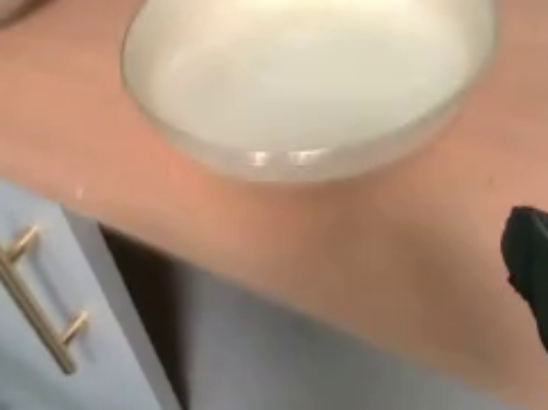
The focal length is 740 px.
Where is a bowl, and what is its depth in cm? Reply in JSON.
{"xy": [313, 41], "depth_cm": 33.4}
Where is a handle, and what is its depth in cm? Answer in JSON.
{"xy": [1, 257], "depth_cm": 40.1}
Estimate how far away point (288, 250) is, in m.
0.271
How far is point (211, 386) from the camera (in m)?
0.649
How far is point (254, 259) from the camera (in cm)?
27.0
